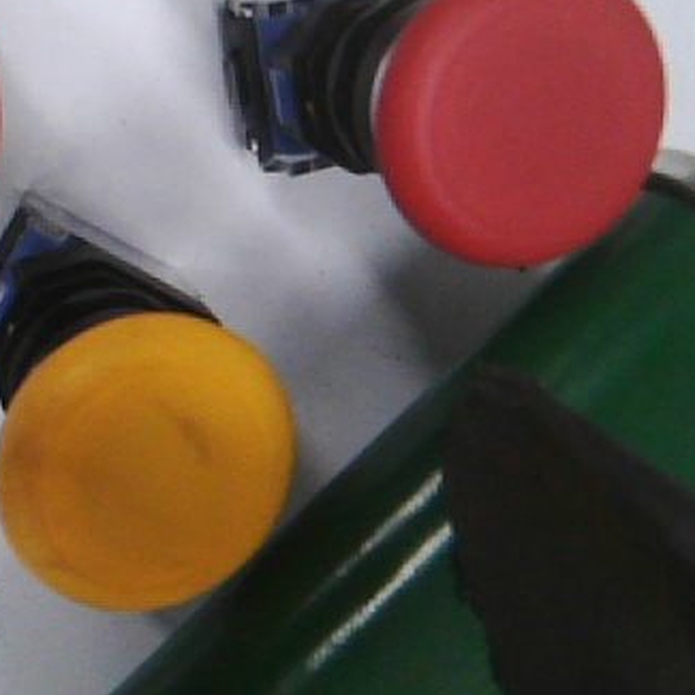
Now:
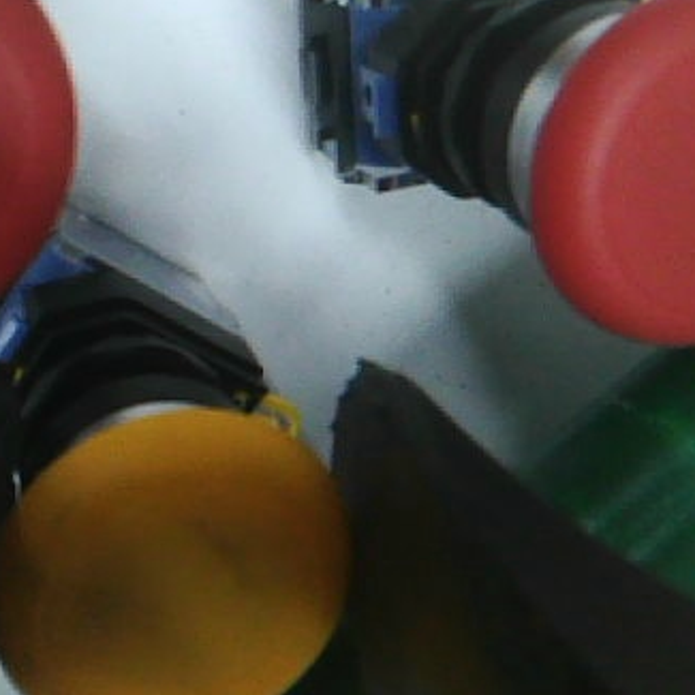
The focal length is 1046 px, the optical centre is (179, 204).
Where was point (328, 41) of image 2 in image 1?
[241, 50]
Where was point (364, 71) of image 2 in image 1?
[269, 72]
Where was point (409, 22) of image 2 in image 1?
[300, 26]
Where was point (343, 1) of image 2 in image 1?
[248, 13]
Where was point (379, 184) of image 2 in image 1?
[293, 169]
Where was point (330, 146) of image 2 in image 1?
[254, 143]
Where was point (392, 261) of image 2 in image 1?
[323, 245]
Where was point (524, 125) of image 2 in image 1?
[377, 92]
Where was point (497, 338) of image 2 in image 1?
[426, 310]
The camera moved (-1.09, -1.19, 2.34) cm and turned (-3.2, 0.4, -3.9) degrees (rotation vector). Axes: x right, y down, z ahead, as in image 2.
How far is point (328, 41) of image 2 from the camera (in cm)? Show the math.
In image 1: (241, 50)
Lens distortion: small
With the camera's turn undone = (241, 50) rotated by (3.2, -0.4, 3.9) degrees = (247, -6)
Shift in x = 247 - 328 = -81 px
Pixels from centre = 247 - 179 = 68 px
Depth = (focal length * move right - pixels from centre * move ahead) / shift = (1046 * (-1.09) - 68 * 2.34) / (-81) = (-1140.14 - 159.12) / (-81) = -1299.26 / (-81) = 16.0 cm
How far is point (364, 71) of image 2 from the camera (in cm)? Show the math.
In image 1: (269, 72)
Lens distortion: small
With the camera's turn undone = (269, 72) rotated by (3.2, -0.4, 3.9) degrees = (273, 19)
Shift in x = 273 - 364 = -91 px
Pixels from centre = 273 - 179 = 94 px
Depth = (focal length * move right - pixels from centre * move ahead) / shift = (1046 * (-1.09) - 94 * 2.34) / (-91) = (-1140.14 - 219.96) / (-91) = -1360.1 / (-91) = 14.9 cm
